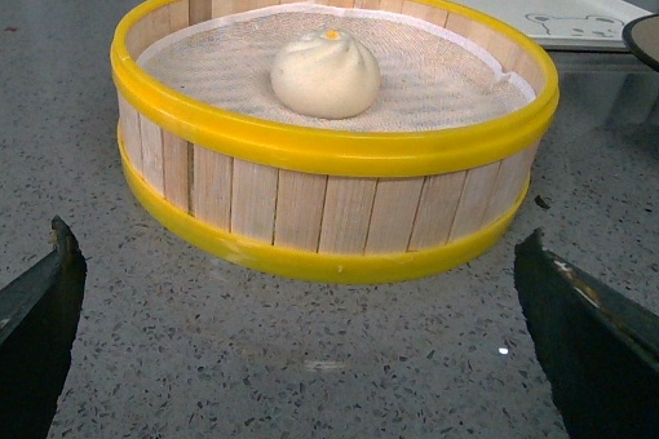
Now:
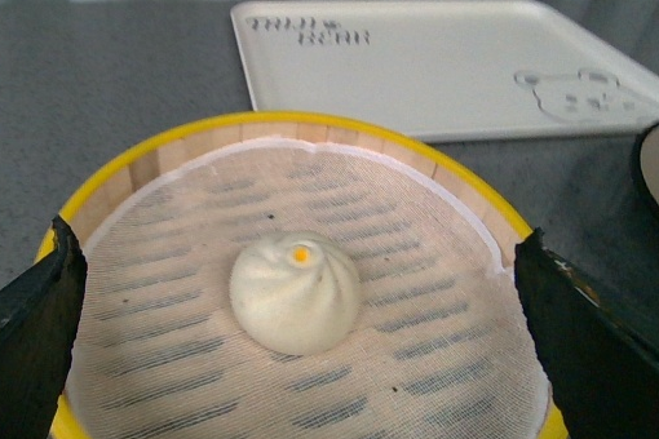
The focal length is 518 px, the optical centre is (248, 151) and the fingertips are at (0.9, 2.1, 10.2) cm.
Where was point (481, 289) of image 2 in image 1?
[485, 99]
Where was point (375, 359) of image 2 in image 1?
[391, 124]
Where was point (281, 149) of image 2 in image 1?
[313, 14]
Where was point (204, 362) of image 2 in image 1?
[249, 115]
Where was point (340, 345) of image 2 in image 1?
[362, 115]
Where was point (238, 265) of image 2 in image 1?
[278, 52]
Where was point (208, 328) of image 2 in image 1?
[251, 102]
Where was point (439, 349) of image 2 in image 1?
[446, 124]
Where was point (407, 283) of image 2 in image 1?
[420, 92]
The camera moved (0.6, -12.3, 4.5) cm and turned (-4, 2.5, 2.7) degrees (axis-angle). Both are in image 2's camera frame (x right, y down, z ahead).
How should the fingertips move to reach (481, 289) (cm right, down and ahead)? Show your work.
In image 1: (485, 99)
Lens distortion: small
With the camera's turn undone = (485, 99) rotated by (4, -2.5, -2.7) degrees = (457, 53)
Disparity in y = 53 − 289 = -236 px
Pixels from centre = 53 − 151 = -98 px
Depth = (focal length × move down − pixels from centre × move ahead) ÷ disparity = (518 × (-12.3) − (-98) × 4.5) ÷ (-236) = (-6371.4 − (-441)) ÷ (-236) = -5930.4 ÷ (-236) = 25.1 cm
Right of the camera ≈ 11.4 cm
Down from the camera ≈ 6.8 cm
From the fingertips = (right, down, depth) − fingertips = (11.4, 6.8, 25.1) − (0.9, 2.1, 10.2) = (10.5, 4.7, 14.9) cm
Would the fingertips close on that exact spot? no
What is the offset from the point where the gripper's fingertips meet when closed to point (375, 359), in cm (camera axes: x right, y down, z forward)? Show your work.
In image 1: (391, 124)
Lens distortion: small
With the camera's turn undone = (391, 124) rotated by (4, -2.5, -2.7) degrees = (366, 82)
Disparity in y = 82 − 359 = -277 px
Pixels from centre = 82 − 151 = -69 px
Depth = (focal length × move down − pixels from centre × move ahead) ÷ disparity = (518 × (-12.3) − (-69) × 4.5) ÷ (-277) = (-6371.4 − (-310.5)) ÷ (-277) = -6060.9 ÷ (-277) = 21.9 cm
Right of the camera = (x − centre x) × depth ÷ focal length = (375 − 248) × 21.9 ÷ 518 = 5.4 cm
Down from the camera = (y − centre y) × depth ÷ focal length = (359 − 151) × 21.9 ÷ 518 = 8.8 cm
From the fingertips = (right, down, depth) − fingertips = (5.4, 8.8, 21.9) − (0.9, 2.1, 10.2) = (4.5, 6.7, 11.7) cm
Would the fingertips close on that exact spot? no
